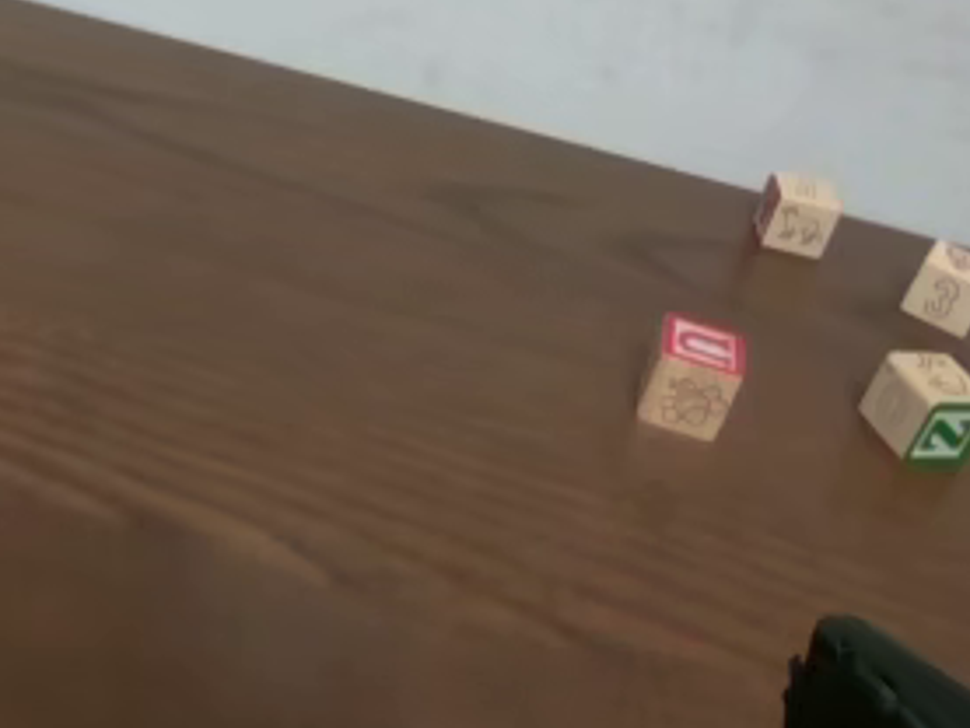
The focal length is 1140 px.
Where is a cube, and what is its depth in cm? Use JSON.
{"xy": [933, 411], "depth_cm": 41.5}
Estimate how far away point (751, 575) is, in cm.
35.9
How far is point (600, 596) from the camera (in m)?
0.338
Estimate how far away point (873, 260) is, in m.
0.571
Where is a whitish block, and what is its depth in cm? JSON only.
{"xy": [954, 281], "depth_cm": 51.5}
